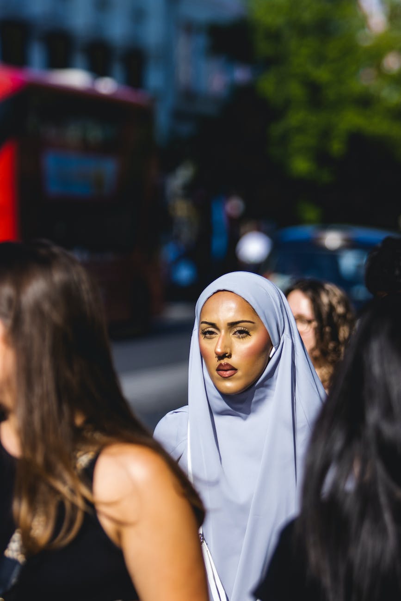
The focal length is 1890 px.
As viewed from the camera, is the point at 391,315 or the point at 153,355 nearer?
the point at 391,315

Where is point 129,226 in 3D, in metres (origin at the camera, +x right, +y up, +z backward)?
(-1.14, 1.19, -30.30)

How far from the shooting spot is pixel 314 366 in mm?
7473

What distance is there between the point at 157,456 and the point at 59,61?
68.4m

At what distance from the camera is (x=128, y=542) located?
3457mm

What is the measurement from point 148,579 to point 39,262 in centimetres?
63

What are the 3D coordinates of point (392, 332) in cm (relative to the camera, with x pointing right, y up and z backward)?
(33, -5, -328)

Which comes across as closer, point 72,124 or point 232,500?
point 232,500

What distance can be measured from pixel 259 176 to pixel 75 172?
25.2 meters

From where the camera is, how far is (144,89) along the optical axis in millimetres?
78125

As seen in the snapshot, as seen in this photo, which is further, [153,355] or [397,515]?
[153,355]

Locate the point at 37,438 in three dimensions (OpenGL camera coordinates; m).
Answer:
(-0.30, -0.26, -3.49)

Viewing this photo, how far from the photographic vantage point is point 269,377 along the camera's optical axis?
6.03 metres

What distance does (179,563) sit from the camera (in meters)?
3.50

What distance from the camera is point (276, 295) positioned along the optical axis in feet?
20.9

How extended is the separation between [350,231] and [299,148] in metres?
33.8

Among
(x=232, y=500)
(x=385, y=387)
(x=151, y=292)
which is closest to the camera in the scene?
(x=385, y=387)

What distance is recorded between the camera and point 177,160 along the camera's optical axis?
5519cm

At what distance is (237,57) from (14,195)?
28.7m

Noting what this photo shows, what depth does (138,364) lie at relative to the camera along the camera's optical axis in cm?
2409

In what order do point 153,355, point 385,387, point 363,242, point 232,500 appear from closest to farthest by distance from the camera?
point 385,387
point 232,500
point 363,242
point 153,355

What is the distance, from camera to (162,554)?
11.3 ft

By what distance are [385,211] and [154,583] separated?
4974 cm
